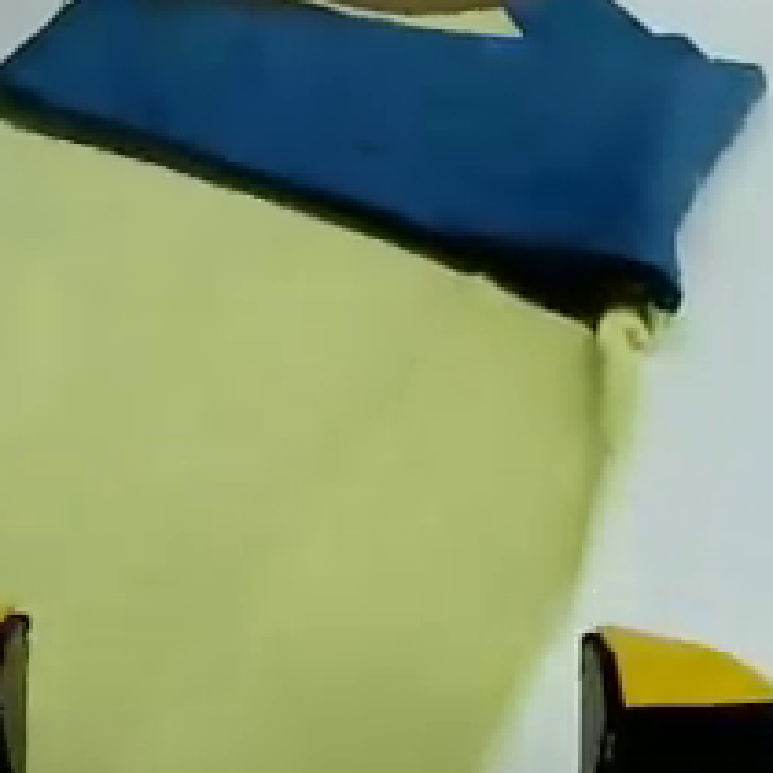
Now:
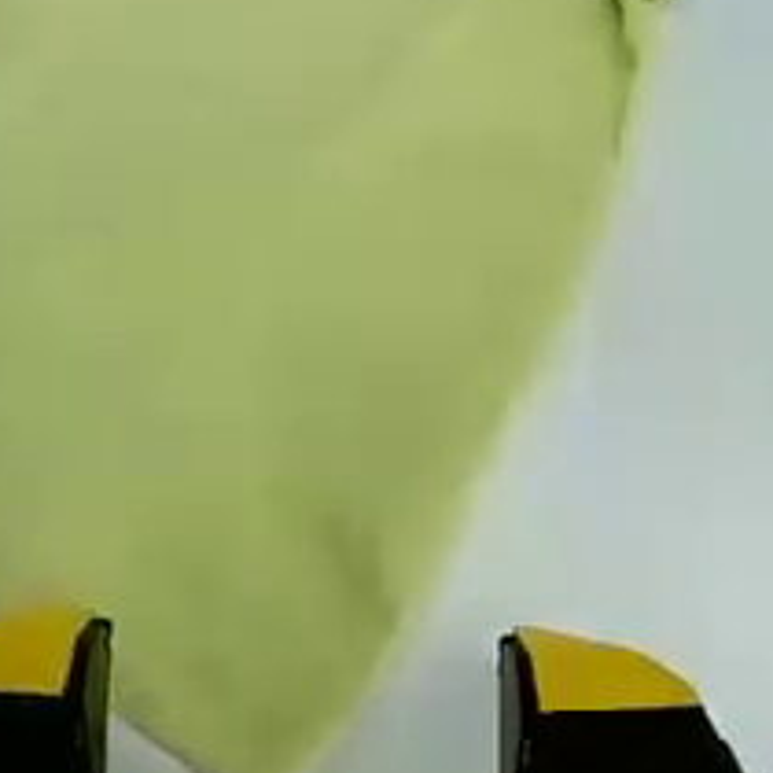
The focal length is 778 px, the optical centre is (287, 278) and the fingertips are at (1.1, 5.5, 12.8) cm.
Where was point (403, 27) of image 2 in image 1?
[368, 387]
